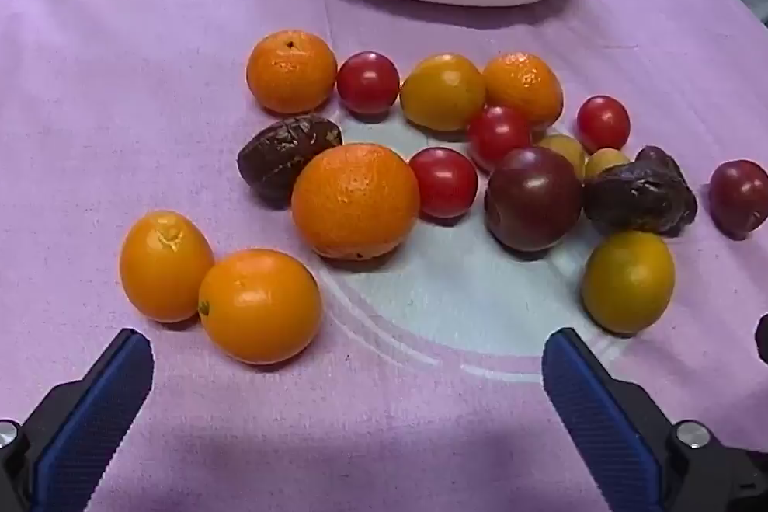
The distance between the camera and the small orange seen at (355, 196) comes out to 15.7 centimetres.
The yellow-green fruit seen at (631, 277) lies at roughly 14.5 centimetres from the camera.
The real width of the small orange seen at (355, 196) is roughly 4.4 centimetres.
